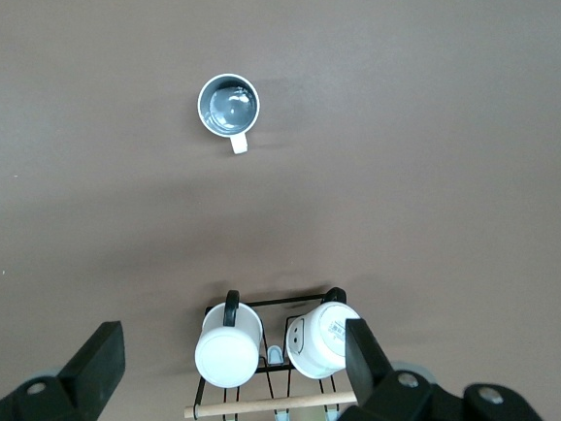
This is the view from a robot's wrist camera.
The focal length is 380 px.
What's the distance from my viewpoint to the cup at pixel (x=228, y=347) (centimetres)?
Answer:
The camera is 47.9 centimetres from the cup at pixel (x=228, y=347).
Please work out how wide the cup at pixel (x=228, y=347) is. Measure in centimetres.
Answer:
Something like 7.6 centimetres.
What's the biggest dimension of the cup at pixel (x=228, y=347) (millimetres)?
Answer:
My estimate is 118 millimetres.
